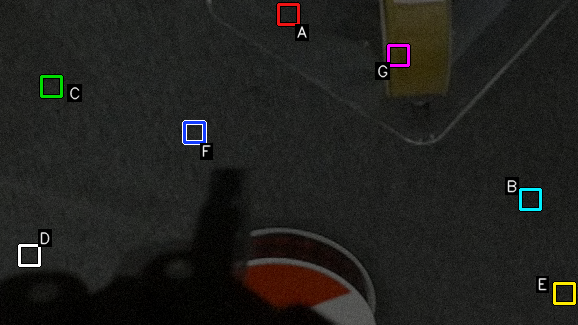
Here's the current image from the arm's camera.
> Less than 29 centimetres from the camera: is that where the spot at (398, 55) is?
yes
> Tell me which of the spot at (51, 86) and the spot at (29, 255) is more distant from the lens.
the spot at (29, 255)
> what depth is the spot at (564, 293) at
40.2 centimetres
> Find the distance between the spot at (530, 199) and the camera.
37.3 centimetres
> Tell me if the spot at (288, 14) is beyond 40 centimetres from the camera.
no
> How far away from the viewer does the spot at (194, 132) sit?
37.8 centimetres
